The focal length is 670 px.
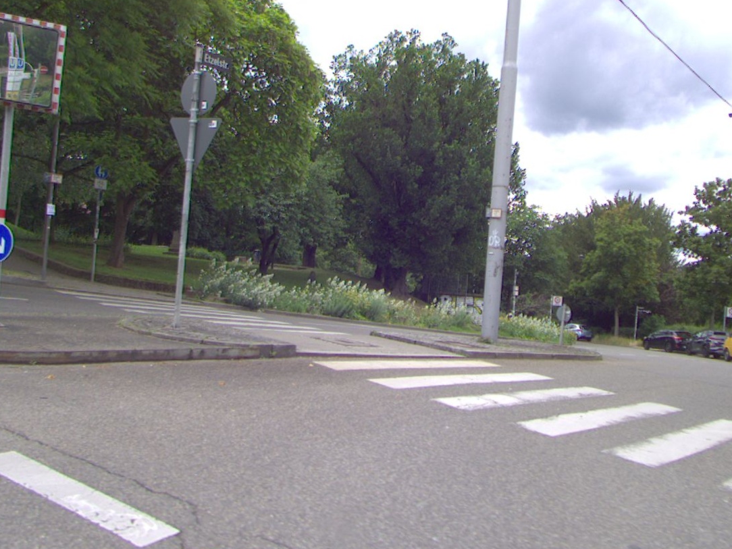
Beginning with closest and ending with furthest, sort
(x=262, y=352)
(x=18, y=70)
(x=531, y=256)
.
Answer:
(x=262, y=352), (x=18, y=70), (x=531, y=256)

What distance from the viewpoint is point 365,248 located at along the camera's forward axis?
3536cm

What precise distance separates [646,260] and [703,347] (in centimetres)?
1678

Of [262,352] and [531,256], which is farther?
[531,256]

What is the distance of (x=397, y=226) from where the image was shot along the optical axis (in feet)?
115

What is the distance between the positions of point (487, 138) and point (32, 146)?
87.7 feet

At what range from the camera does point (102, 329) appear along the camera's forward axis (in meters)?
8.51

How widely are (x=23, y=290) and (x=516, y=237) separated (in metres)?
39.2

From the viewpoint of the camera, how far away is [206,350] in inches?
310

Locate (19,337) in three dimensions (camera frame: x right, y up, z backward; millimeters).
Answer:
(-3560, -622, -7050)

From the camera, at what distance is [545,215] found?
159 feet

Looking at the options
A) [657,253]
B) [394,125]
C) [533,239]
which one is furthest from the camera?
[657,253]

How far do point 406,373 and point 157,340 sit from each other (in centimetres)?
320

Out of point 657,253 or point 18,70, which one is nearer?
point 18,70

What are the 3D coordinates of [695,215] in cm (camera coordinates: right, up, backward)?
(2118, 368, -4171)

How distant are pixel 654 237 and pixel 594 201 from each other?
21.7 ft

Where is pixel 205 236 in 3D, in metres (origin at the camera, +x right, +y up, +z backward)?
(-6.48, 1.51, -27.43)

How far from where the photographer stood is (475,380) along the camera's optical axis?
930 cm

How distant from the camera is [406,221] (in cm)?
3510

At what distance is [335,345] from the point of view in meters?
10.7

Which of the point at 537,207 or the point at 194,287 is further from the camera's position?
the point at 537,207

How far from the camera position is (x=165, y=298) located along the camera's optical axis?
18580 millimetres

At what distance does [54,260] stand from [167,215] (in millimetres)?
4786
